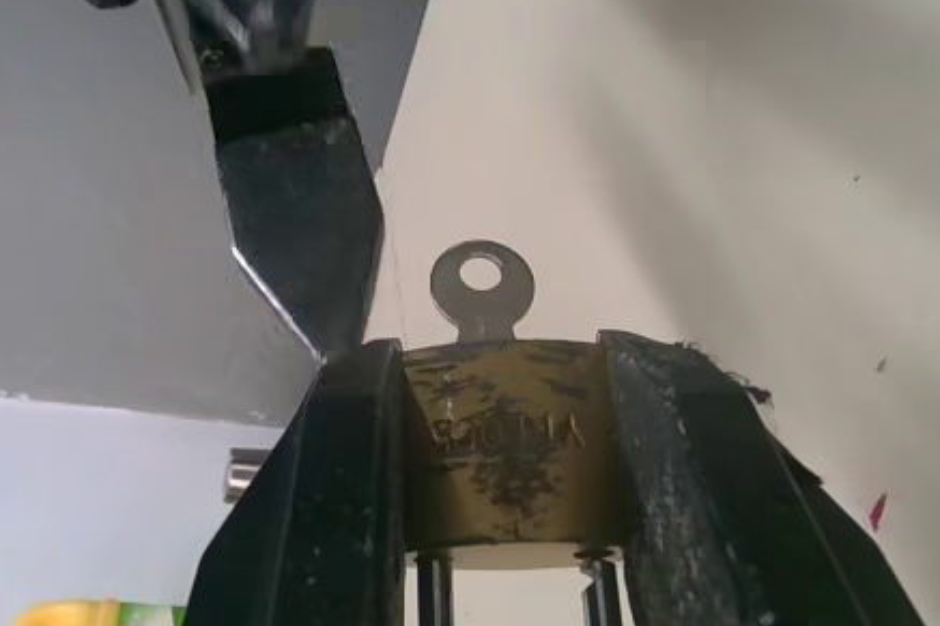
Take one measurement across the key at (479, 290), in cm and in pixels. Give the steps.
Actual size ≈ 1.6 cm
Edges: (431, 290), (534, 290)
Apparent size = 534 - 431 = 103 px
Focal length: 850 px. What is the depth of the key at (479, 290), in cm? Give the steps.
Depth = focal length * actual size / apparent size = 850 * 1.6 / 103 = 13.2 cm
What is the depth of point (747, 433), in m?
0.073
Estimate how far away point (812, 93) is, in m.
0.187
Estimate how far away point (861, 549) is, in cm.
6.5
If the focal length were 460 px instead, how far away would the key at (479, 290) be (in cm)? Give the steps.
Depth = focal length * actual size / apparent size = 460 * 1.6 / 103 = 7.1 cm
